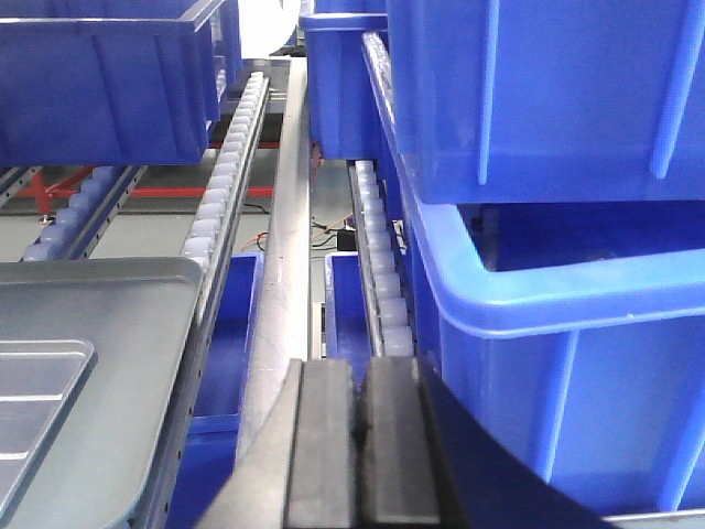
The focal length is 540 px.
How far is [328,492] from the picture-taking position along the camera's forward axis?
0.077 meters

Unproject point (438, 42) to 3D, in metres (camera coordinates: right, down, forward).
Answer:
(0.035, -0.081, 0.218)

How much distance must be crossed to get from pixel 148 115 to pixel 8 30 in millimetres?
161

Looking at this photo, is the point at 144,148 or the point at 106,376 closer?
the point at 106,376

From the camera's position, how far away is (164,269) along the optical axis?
47.2 cm

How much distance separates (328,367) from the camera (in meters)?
0.104

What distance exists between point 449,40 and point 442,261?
0.291 ft

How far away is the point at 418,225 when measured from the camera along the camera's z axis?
253mm

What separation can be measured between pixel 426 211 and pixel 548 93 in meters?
0.070

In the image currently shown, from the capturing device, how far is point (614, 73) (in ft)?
0.734

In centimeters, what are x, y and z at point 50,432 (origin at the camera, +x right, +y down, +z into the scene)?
(-17.9, 11.0, 32.4)

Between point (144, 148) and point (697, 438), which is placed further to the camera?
point (144, 148)

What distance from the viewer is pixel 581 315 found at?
0.188 m

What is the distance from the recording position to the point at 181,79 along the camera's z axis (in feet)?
2.063

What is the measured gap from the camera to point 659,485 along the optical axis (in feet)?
0.859

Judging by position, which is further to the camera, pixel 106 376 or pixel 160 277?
pixel 160 277

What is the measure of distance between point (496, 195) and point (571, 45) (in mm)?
69

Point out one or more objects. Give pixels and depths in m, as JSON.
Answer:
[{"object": "blue tub", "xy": [551, 299], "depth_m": 0.185}]
